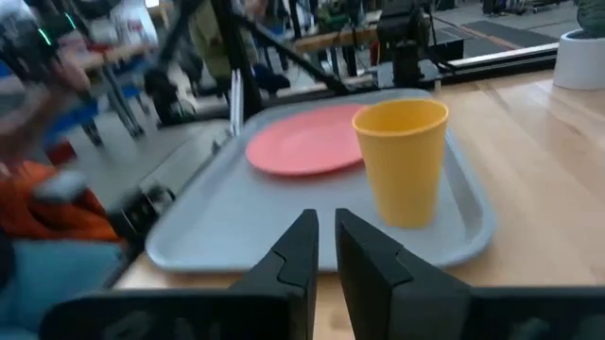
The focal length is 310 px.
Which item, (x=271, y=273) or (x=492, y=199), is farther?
(x=492, y=199)

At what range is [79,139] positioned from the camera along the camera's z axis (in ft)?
13.122

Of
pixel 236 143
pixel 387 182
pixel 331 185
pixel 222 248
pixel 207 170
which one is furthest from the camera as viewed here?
pixel 236 143

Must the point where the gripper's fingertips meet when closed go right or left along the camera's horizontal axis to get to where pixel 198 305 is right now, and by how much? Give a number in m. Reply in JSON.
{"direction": "left", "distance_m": 0.022}

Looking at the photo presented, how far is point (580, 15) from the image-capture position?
0.454 metres

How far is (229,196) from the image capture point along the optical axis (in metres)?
0.431

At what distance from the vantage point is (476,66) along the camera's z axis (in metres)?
0.629

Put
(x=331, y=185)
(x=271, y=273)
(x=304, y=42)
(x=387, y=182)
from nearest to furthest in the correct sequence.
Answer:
(x=271, y=273), (x=387, y=182), (x=331, y=185), (x=304, y=42)

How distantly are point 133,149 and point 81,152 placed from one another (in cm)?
91.2

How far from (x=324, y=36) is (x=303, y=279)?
202.6 centimetres

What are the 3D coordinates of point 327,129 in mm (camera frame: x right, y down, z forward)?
(44, -73, 547)

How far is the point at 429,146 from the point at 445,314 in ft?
0.729

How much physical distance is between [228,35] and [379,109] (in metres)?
0.491

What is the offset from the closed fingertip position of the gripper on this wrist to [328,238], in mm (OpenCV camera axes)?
(15, 50, 202)

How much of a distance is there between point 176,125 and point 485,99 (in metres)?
0.713

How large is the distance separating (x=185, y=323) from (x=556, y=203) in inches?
13.90

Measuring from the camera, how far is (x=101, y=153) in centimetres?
339.5

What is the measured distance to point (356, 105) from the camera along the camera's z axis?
0.603 metres

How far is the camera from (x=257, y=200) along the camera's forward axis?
40.4 centimetres

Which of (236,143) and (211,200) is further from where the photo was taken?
(236,143)

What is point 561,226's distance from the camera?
0.261m

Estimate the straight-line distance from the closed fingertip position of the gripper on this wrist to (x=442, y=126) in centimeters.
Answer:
17.6

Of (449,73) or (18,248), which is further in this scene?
(449,73)

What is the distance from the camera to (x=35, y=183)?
59.9 cm

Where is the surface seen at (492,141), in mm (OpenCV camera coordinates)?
(251, -39, 404)

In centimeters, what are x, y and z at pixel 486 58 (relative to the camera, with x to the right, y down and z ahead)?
(40.2, -24.7, 66.7)

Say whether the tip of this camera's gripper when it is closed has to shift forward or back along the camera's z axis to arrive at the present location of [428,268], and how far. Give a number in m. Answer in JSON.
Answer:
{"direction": "back", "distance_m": 0.044}
